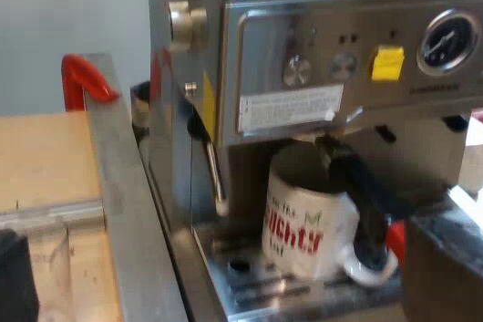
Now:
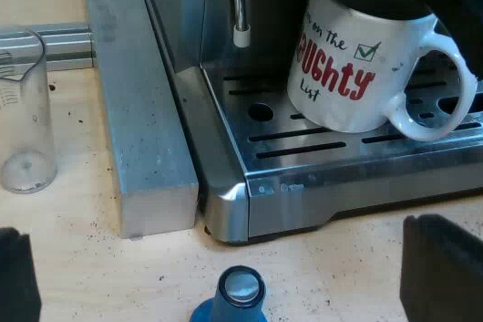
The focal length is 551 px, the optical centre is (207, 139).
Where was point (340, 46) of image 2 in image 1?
[293, 214]
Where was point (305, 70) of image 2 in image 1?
[272, 231]
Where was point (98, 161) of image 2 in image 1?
[109, 314]
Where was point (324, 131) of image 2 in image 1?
[293, 278]
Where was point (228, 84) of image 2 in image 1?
[215, 241]
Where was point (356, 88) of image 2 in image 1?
[311, 245]
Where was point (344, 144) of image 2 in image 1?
[309, 288]
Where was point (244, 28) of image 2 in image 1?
[223, 200]
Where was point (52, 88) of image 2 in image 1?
[72, 252]
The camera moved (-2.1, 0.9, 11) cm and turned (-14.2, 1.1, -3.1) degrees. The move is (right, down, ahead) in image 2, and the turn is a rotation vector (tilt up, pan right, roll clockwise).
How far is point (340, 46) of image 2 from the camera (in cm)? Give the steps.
Match in image 1: (293, 214)
Lens distortion: small
With the camera's turn undone = (293, 214) rotated by (14.2, -1.1, 3.1) degrees = (281, 81)
Disparity in x = 281 − 340 = -59 px
Pixels from centre = 281 − 207 = 74 px
Depth = (focal length × move right − pixels from centre × move ahead) ÷ disparity = (551 × (-2.1) − 74 × 11) ÷ (-59) = (-1157.1 − 814) ÷ (-59) = -1971.1 ÷ (-59) = 33.4 cm
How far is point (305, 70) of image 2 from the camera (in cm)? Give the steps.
Match in image 1: (272, 231)
Lens distortion: small
With the camera's turn undone = (272, 231) rotated by (14.2, -1.1, 3.1) degrees = (259, 97)
Disparity in x = 259 − 305 = -46 px
Pixels from centre = 259 − 207 = 52 px
Depth = (focal length × move right − pixels from centre × move ahead) ÷ disparity = (551 × (-2.1) − 52 × 11) ÷ (-46) = (-1157.1 − 572) ÷ (-46) = -1729.1 ÷ (-46) = 37.6 cm
